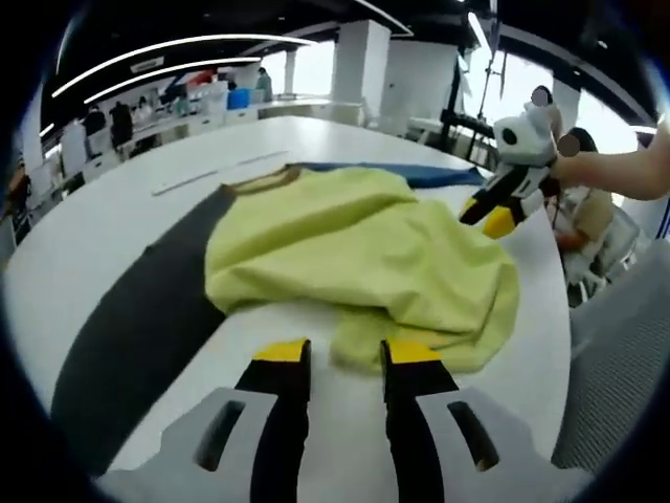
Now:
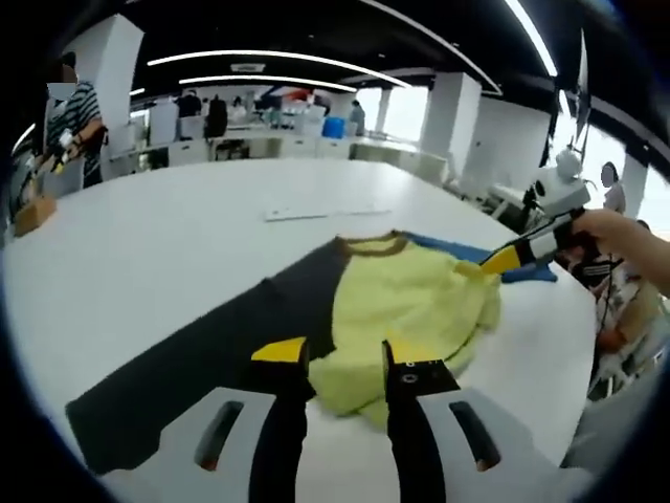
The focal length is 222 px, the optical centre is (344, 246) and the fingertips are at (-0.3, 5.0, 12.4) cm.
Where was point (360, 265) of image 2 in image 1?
[245, 202]
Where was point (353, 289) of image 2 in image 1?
[234, 225]
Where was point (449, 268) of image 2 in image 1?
[348, 181]
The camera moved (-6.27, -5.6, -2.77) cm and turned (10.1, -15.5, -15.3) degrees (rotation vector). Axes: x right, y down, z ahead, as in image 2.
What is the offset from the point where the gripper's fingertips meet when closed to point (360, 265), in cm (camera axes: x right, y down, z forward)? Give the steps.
Match in image 1: (245, 202)
Lens distortion: too large to triangulate
Depth by eye ≈ 31.4 cm
Right of the camera = (x - centre x) × depth / focal length = (360 - 344) × 31.4 / 222 = 2.3 cm
Down from the camera = (y - centre y) × depth / focal length = (265 - 246) × 31.4 / 222 = 2.7 cm
From the fingertips = (right, down, depth) - fingertips = (2.3, 2.7, 31.4) - (-0.3, 5.0, 12.4) = (2.6, -2.3, 19.0) cm
Would closing now pinch that exact spot? no
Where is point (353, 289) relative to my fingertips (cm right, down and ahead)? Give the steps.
Match in image 1: (234, 225)
Lens distortion: too large to triangulate
Depth by eye ≈ 26.8 cm
Right of the camera = (x - centre x) × depth / focal length = (353 - 344) × 26.8 / 222 = 1.1 cm
Down from the camera = (y - centre y) × depth / focal length = (289 - 246) × 26.8 / 222 = 5.2 cm
From the fingertips = (right, down, depth) - fingertips = (1.1, 5.2, 26.8) - (-0.3, 5.0, 12.4) = (1.4, 0.2, 14.4) cm
Would closing now pinch that exact spot? no
